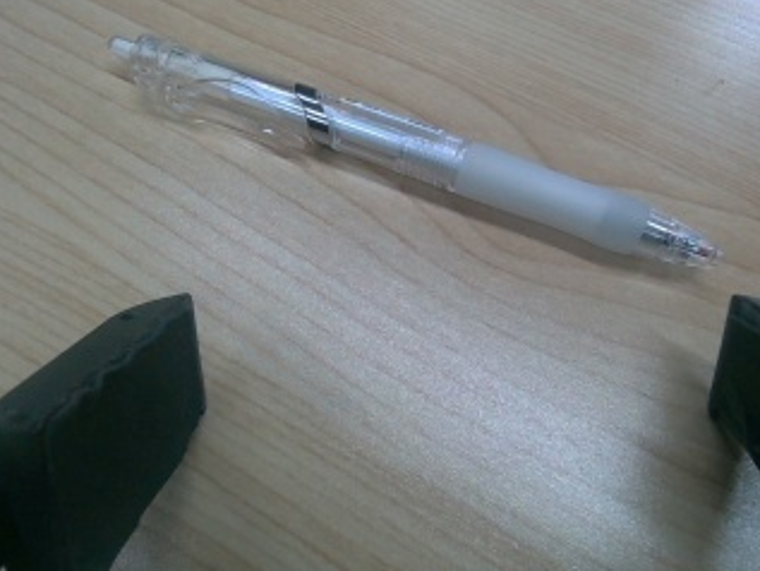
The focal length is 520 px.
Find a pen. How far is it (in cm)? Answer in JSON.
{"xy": [200, 89], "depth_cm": 12.5}
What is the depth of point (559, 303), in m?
0.106
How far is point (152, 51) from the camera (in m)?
0.126
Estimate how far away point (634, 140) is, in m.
0.125
